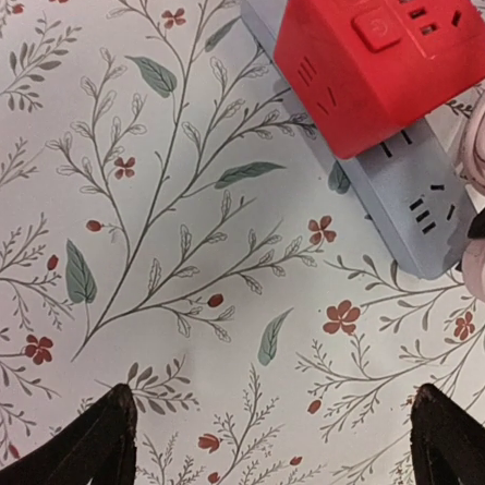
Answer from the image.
If the goal is clearance from the red cube plug, is the correct sideways move for the gripper right or left? -> Left.
Which vertical image direction gets the gripper lined up with the grey power strip? -> Up.
The grey power strip is the target. Does the red cube plug need to go farther from the camera or closer to it to reach it? Answer with one word. -> Farther.
Does the grey power strip lie to the right of the claw here? Answer yes or no. -> Yes.
Should the grey power strip go down or up in the frame in order to reach the red cube plug? -> Up.
